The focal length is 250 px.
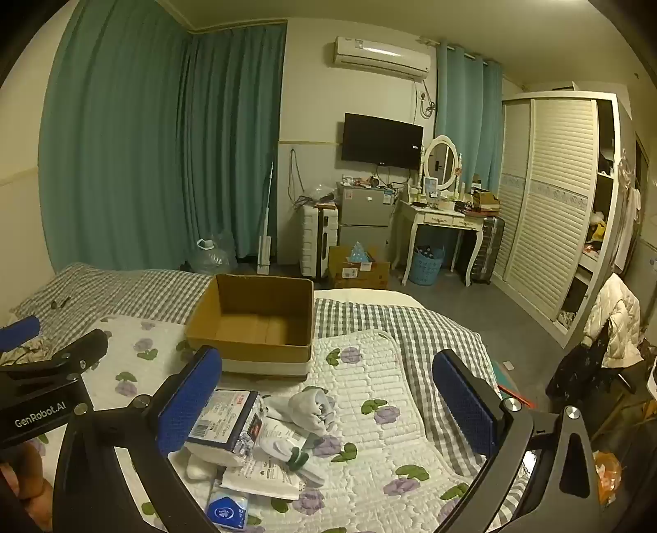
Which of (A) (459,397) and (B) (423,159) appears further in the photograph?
(B) (423,159)

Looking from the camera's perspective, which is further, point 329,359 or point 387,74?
point 387,74

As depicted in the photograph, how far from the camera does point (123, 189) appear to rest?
44.91 inches

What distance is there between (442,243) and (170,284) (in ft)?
7.94

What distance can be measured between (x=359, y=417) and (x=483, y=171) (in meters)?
2.72

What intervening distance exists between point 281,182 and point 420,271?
1.47 metres

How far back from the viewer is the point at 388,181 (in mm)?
2178

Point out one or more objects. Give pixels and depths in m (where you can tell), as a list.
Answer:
- tissue pack (227, 418): 0.272 m
- flat white wrapper (262, 472): 0.241 m
- rolled grey-white sock (313, 406): 0.324 m
- box (254, 320): 0.563 m
- small packet (227, 511)

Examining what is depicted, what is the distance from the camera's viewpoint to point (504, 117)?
1.83m

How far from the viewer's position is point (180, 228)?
6.742 ft

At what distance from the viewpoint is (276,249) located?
2.39m

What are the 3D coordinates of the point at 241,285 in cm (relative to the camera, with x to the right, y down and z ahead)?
(-18.9, 2.4, 53.3)

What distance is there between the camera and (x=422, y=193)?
6.872ft

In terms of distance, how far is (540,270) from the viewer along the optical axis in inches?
65.34

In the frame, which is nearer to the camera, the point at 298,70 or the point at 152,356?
the point at 152,356

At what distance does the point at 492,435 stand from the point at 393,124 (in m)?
2.36

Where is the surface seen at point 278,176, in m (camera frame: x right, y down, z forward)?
(-0.444, -0.884, 2.108)

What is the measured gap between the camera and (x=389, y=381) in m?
0.44
